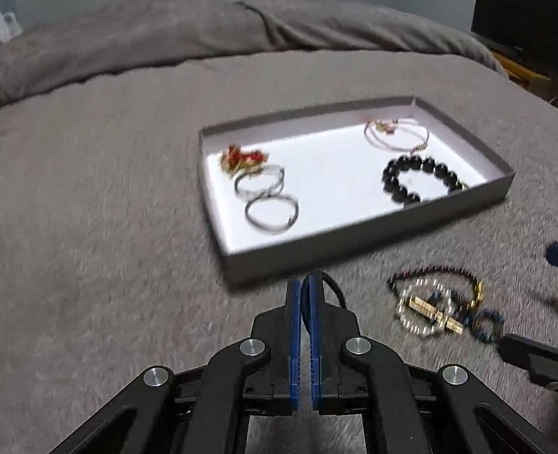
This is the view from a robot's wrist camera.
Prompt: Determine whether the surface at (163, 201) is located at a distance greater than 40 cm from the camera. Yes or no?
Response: No.

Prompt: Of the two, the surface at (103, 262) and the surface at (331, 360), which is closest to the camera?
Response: The surface at (331, 360).

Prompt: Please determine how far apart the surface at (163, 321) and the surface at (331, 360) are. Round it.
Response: 16 cm.

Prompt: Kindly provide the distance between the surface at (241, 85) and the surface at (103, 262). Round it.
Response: 39 cm.

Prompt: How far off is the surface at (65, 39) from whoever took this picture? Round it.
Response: 62 cm.

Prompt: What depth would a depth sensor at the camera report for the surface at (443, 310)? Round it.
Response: 19 cm.

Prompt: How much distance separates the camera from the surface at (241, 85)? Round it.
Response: 50 cm.

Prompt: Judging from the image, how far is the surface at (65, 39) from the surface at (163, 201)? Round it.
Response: 80 cm.

